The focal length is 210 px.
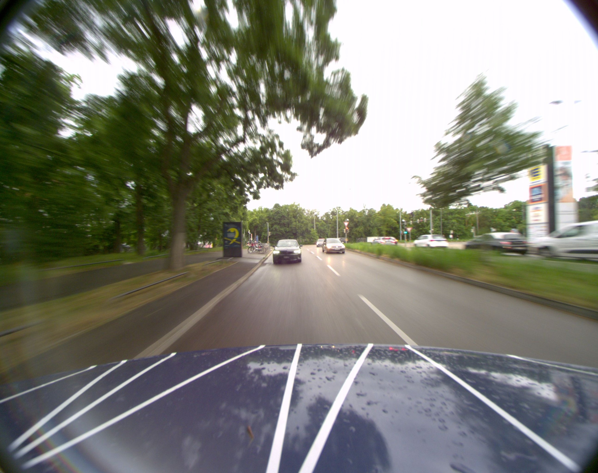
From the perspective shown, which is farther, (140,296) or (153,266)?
(153,266)

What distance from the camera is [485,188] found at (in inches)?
290

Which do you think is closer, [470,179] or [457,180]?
[470,179]

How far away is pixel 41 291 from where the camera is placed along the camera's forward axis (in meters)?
6.03

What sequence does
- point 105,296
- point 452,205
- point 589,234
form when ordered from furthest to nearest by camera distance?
1. point 589,234
2. point 452,205
3. point 105,296

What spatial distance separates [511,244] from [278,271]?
13780 millimetres

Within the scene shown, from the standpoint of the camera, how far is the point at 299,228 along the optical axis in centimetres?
6782

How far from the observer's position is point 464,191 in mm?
7509

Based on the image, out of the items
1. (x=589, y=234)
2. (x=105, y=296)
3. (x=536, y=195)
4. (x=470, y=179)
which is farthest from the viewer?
(x=536, y=195)

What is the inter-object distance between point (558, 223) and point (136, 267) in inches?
1338

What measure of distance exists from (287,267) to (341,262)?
368 cm

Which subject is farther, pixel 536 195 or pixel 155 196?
pixel 536 195

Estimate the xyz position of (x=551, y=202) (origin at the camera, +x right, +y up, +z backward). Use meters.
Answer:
(23.69, 3.42, -19.76)

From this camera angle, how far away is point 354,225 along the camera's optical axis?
7150cm

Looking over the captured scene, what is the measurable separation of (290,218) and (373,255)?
178 ft

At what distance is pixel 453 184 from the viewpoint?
894cm

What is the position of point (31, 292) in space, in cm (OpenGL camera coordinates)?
(-752, -151, -587)

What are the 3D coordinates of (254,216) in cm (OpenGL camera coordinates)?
(-1495, 726, -6869)

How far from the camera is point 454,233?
230 feet

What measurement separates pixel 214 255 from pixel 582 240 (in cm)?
2093

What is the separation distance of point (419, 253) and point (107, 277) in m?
14.0

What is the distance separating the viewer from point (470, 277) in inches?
267

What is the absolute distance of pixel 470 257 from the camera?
7925 mm
